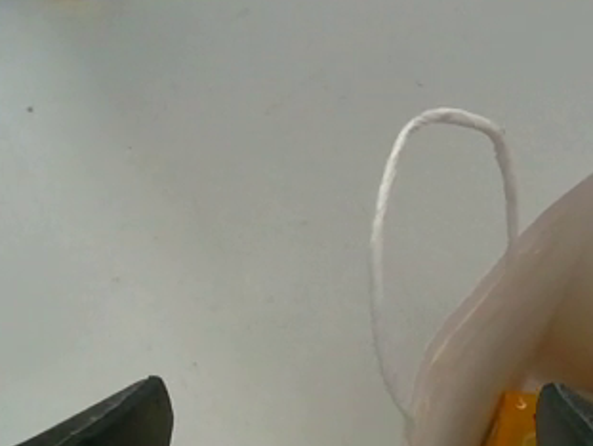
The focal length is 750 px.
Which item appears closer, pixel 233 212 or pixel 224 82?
pixel 233 212

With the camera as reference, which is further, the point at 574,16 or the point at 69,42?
the point at 69,42

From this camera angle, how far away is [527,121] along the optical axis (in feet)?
2.033

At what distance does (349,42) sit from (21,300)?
1.159ft

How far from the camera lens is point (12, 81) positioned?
724mm

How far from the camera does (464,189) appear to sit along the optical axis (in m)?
0.593

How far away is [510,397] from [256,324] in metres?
0.207

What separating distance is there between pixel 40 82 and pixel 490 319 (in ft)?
1.821

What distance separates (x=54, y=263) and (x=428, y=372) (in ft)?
1.433

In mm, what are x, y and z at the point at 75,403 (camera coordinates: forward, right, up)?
(543, -158, -130)

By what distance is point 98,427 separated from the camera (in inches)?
4.54

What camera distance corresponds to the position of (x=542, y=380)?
46.6cm

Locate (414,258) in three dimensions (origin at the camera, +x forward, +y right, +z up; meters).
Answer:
(0.567, 0.091, -0.027)

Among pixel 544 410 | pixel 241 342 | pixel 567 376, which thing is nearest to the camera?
pixel 544 410

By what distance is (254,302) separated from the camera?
0.567 metres

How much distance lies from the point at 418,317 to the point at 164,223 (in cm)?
21.8

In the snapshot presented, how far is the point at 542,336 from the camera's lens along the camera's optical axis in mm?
424

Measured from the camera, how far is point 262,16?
28.51 inches

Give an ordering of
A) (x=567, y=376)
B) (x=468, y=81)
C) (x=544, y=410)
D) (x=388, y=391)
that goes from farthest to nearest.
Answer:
1. (x=468, y=81)
2. (x=388, y=391)
3. (x=567, y=376)
4. (x=544, y=410)

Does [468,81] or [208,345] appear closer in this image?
[208,345]

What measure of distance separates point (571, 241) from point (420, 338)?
0.229 meters

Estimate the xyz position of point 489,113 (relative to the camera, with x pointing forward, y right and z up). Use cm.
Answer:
(63.0, 16.3, 9.2)

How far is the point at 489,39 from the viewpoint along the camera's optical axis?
673mm
